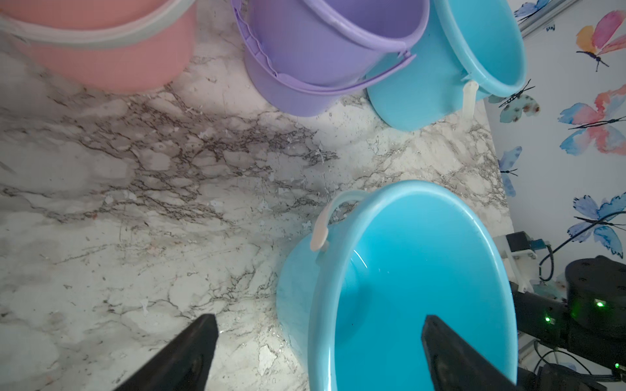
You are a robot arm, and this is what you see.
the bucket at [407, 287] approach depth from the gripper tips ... 13.7 cm.
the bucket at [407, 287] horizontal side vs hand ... Right.
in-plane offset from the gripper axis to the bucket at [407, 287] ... Right: 11.5 cm, then down: 12.9 cm.
